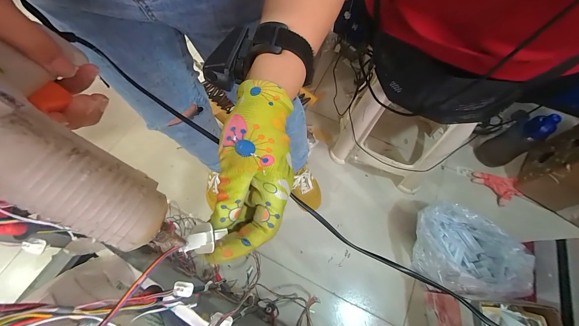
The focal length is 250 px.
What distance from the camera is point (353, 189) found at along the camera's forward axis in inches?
36.50

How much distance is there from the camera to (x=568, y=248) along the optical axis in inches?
25.62

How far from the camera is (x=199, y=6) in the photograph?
355mm

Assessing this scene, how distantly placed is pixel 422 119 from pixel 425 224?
51.7 centimetres

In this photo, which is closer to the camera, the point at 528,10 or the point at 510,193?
the point at 528,10

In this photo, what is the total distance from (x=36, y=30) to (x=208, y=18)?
0.244m

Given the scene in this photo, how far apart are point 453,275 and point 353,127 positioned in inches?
19.75

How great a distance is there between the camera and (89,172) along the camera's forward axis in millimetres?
131

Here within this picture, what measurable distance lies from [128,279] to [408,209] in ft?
2.827

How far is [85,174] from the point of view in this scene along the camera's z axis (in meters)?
0.130

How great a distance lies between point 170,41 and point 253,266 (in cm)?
67.4

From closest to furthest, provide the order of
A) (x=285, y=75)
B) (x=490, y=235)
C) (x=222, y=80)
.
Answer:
1. (x=285, y=75)
2. (x=222, y=80)
3. (x=490, y=235)

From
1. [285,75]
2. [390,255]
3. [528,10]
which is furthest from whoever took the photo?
[390,255]

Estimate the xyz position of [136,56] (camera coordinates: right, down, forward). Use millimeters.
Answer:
(-242, -168, 390)

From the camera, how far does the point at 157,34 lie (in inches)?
15.59

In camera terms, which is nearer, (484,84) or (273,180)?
(273,180)

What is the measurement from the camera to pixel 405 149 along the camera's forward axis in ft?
3.315

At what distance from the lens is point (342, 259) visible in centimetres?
83.2

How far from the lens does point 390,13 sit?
1.500 ft

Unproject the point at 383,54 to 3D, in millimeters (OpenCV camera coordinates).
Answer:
(190, -219, 498)

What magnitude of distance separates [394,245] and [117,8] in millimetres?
958

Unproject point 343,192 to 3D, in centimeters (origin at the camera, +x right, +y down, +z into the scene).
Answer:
(20.3, 10.9, 92.0)

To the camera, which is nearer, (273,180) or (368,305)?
(273,180)
